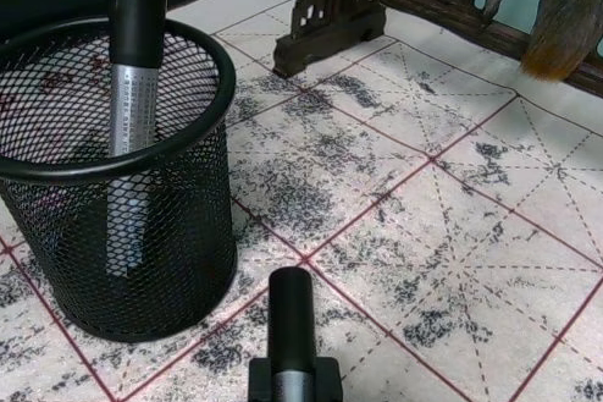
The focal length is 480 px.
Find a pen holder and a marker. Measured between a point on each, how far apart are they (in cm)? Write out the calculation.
Pen holder: pixel (147, 246), depth: about 15.8 cm
Marker: pixel (291, 314), depth: about 16.8 cm
Difference across the image: about 5.4 cm
Depth difference = 16.8 - 15.8 = 1.0 cm
Total distance = sqrt(difference across the image^2 + depth difference^2) = sqrt(5.4^2 + 1.0^2) = 5.5 cm
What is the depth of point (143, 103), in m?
0.17
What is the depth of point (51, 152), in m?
0.20
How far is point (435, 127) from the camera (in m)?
0.29
